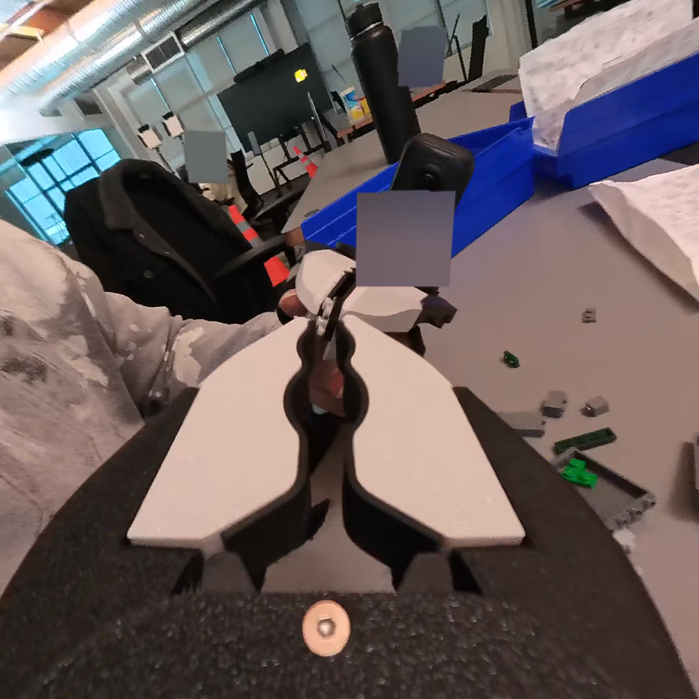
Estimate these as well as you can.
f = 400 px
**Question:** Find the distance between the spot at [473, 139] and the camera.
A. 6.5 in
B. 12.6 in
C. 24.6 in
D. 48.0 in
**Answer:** C

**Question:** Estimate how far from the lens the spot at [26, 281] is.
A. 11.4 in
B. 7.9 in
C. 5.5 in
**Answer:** A

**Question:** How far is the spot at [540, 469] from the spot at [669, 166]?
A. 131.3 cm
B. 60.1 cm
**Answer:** B

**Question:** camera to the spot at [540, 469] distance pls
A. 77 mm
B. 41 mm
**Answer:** A

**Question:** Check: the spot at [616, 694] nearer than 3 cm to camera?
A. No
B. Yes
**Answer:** A

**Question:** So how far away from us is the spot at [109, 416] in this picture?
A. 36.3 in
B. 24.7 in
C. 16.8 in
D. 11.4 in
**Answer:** D

